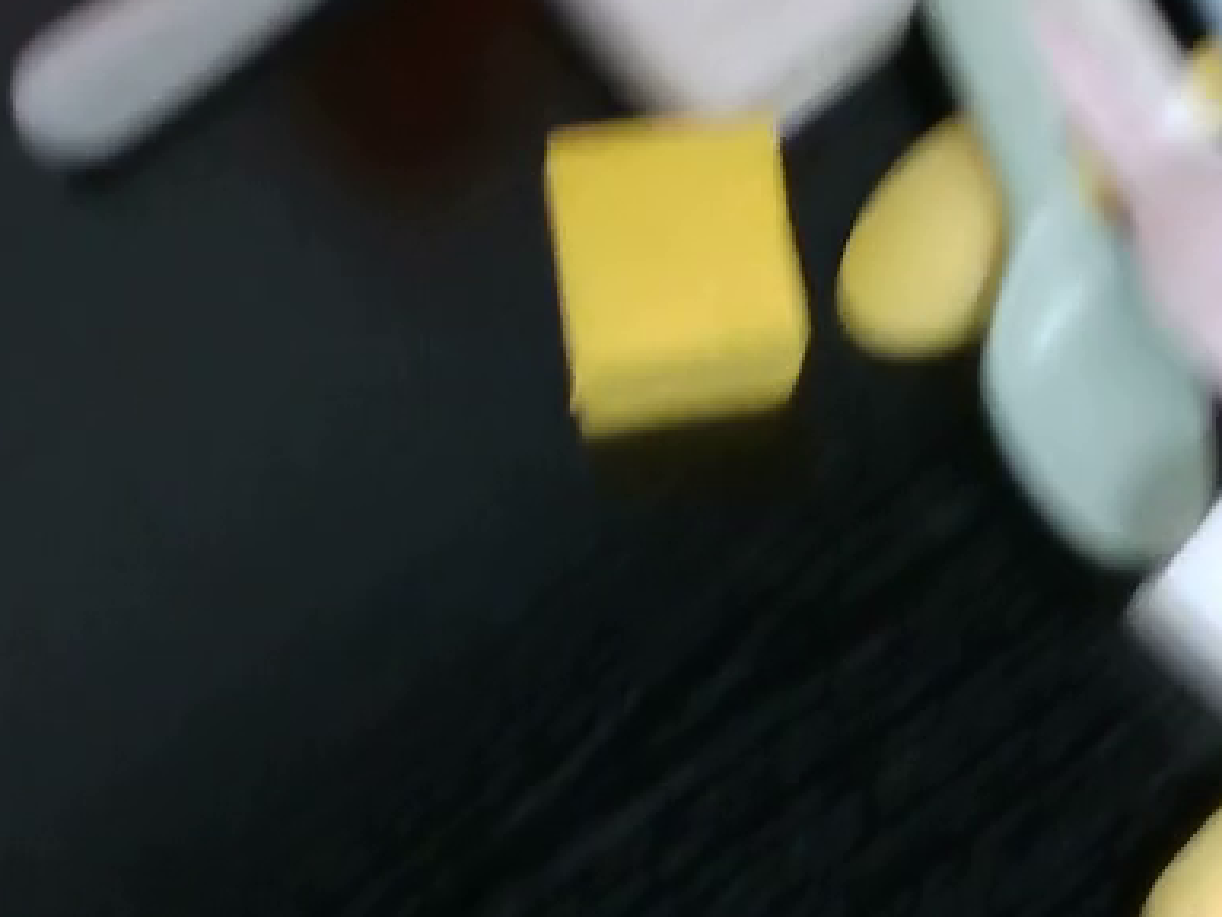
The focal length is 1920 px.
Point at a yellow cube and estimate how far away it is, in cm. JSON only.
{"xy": [682, 291], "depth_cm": 31.1}
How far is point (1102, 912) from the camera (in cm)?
31.3
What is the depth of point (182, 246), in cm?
33.4
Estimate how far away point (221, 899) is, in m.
0.304
